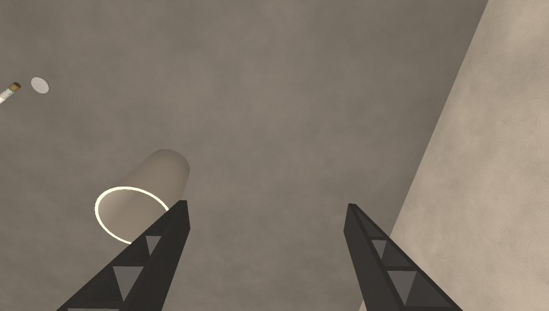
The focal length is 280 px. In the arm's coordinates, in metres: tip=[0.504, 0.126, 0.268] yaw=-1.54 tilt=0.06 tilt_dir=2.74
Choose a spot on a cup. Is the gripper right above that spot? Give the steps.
Cup: at (139, 207)
Going straight down, the gripper lands at: (274, 98)
Gap right in the image ≈ -0.153 m
Gap up in the image ≈ -0.118 m
Image right, in the arm's axes = (cos(yaw), sin(yaw)) = (cos(-1.54), sin(-1.54)) = (0.031, -1.000)
Image up, in the arm's axes = (-sin(yaw), cos(yaw)) = (1.000, 0.031)
Move = gap right × image right + gap up × image up = -0.153 × (0.031, -1.000) + (-0.118) × (1.000, 0.031) = (-0.123, 0.149) m
Goal = tip + move = (0.504, 0.126) + (-0.123, 0.149) = (0.381, 0.275) m
Distance to move = √((-0.123)² + 0.149²) = 0.193 m
Lined up (within 0.02 m)? 0.193 ≥ 0.02, so no
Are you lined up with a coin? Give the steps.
Coin: at (40, 85)
Going straight down, the gripper lands at: (274, 98)
Gap right in the image ≈ -0.260 m
Gap up in the image ≈ 0.006 m
Image right, in the arm's axes = (cos(yaw), sin(yaw)) = (cos(-1.54), sin(-1.54)) = (0.031, -1.000)
Image up, in the arm's axes = (-sin(yaw), cos(yaw)) = (1.000, 0.031)
Move = gap right × image right + gap up × image up = -0.260 × (0.031, -1.000) + 0.006 × (1.000, 0.031) = (-0.002, 0.260) m
Goal = tip + move = (0.504, 0.126) + (-0.002, 0.260) = (0.502, 0.386) m
Distance to move = √((-0.002)² + 0.260²) = 0.260 m
Lined up (within 0.02 m)? 0.260 ≥ 0.02, so no
